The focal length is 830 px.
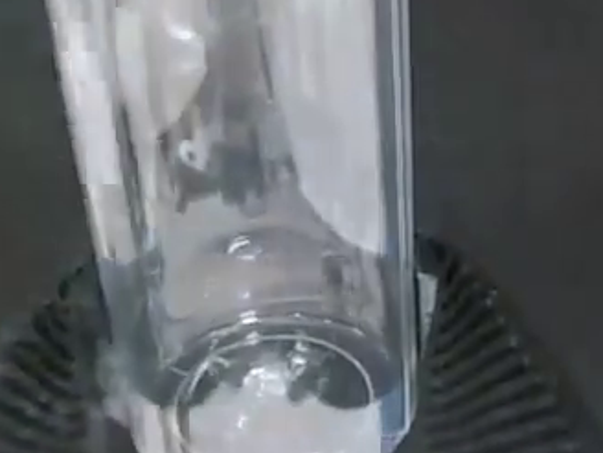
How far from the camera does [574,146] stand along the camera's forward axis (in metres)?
0.206

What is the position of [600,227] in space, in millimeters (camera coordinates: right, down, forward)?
(78, 0, 218)

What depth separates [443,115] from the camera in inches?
7.86

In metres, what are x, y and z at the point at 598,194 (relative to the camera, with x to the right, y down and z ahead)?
(0.076, -0.008, 0.213)

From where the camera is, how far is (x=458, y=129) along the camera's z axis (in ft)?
0.663

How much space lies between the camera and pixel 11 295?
217 mm

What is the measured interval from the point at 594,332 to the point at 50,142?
0.506 ft

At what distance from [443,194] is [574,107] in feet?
0.125

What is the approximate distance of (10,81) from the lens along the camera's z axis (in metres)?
0.188

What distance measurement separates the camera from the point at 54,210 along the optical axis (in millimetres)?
206

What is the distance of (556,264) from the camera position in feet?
0.733

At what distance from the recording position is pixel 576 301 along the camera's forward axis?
0.230 meters

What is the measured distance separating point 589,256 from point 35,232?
14.3 cm

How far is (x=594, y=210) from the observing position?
216 millimetres

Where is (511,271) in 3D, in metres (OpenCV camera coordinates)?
(0.056, 0.012, 0.224)
